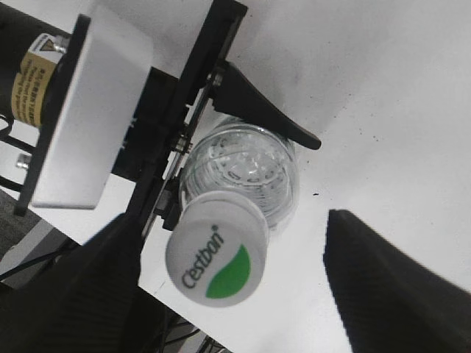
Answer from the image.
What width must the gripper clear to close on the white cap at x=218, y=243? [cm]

approximately 3.0 cm

